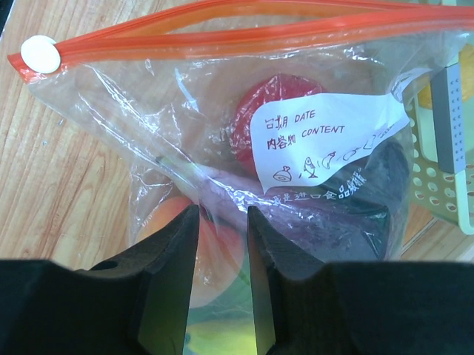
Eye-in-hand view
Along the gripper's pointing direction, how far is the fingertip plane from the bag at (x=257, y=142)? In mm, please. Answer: 26 mm.
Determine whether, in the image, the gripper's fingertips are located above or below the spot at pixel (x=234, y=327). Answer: Above.
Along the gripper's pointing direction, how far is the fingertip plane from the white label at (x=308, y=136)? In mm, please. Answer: 29 mm.
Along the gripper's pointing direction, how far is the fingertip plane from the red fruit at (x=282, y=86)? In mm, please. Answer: 42 mm.
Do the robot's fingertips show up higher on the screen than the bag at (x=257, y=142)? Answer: No.
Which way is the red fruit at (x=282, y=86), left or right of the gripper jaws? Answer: Right.
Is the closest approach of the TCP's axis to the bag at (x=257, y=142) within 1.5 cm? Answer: No.
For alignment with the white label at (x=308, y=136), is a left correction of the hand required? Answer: No.
